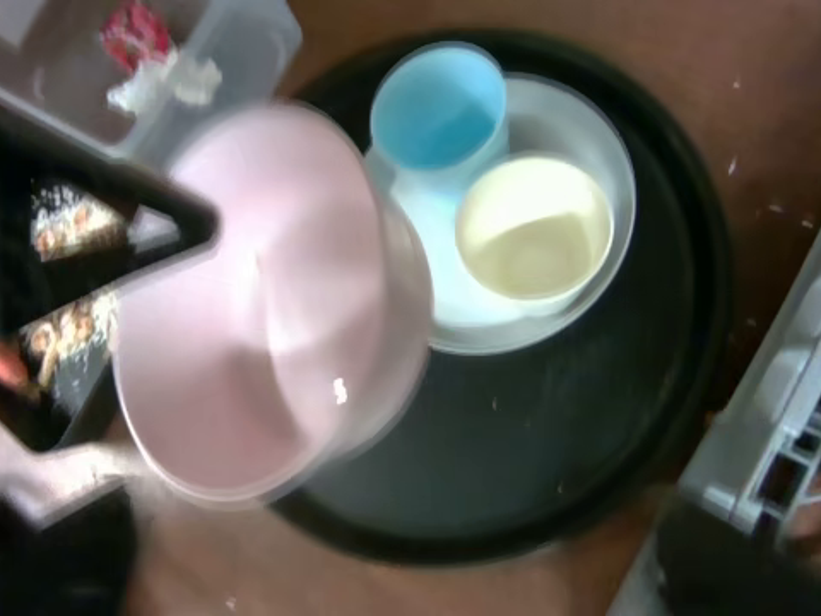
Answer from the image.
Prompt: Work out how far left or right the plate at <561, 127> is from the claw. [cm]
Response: That's 10.7 cm to the right.

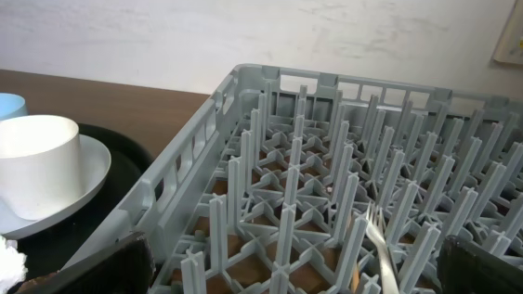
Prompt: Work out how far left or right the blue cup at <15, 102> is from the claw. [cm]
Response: That's 29.8 cm to the left.

